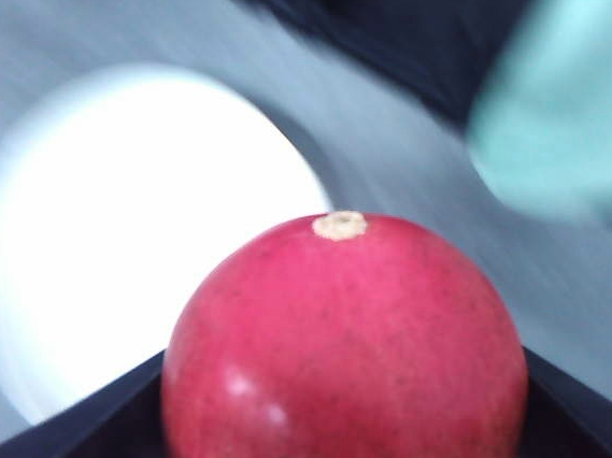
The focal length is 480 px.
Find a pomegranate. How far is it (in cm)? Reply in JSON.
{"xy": [344, 361], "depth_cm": 7.3}
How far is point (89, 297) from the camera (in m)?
0.286
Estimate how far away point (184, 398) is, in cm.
8.1
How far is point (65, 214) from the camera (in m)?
0.287
